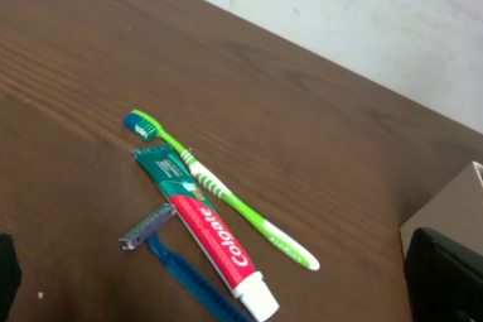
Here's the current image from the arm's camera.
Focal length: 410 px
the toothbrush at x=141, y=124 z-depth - 33.1 cm
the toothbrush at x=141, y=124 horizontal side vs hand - left
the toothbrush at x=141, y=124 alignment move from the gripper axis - left 4.9 cm; down 8.6 cm
